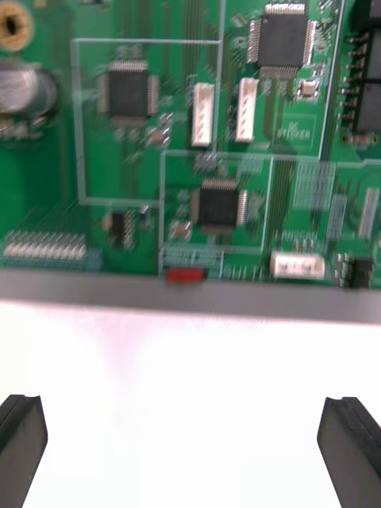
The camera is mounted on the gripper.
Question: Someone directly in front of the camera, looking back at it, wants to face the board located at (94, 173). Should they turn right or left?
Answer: right

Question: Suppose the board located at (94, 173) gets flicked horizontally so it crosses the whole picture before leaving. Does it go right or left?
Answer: right

